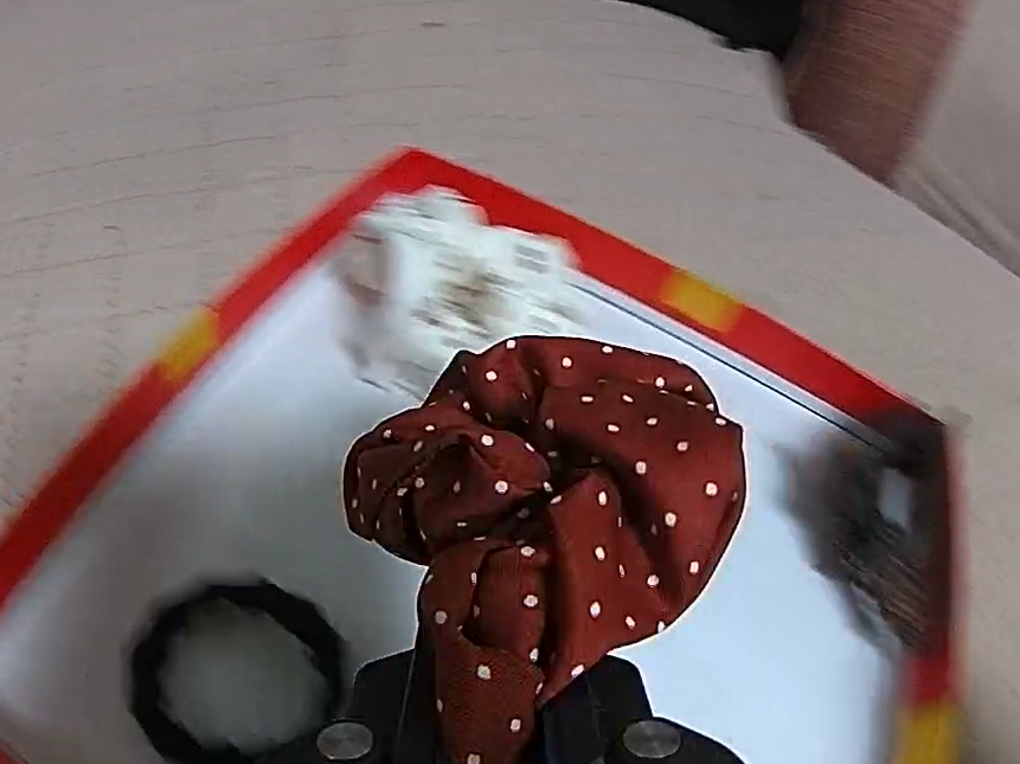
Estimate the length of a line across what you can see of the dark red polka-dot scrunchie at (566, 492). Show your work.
Physical size ≈ 5.2 cm
Edges: (372, 430), (651, 634)
Size in the image = √((651 − 372)² + (634 − 430)²) = 346 px
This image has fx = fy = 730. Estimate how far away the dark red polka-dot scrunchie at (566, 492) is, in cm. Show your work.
Distance from the camera = focal length × physical size / size in the image = 730 × 5.2 / 346 = 11.0 cm
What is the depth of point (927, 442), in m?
0.24
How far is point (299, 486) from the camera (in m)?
0.21
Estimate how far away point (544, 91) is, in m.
0.39
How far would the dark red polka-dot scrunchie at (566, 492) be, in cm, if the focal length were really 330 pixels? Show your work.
Distance from the camera = focal length × physical size / size in the image = 330 × 5.2 / 346 = 5.0 cm
